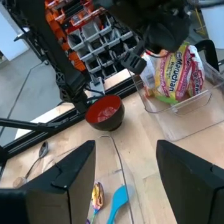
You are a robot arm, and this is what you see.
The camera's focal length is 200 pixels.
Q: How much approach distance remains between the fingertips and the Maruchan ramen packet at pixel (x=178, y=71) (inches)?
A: 14.7 inches
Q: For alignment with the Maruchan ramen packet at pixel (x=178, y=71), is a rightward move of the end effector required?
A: yes
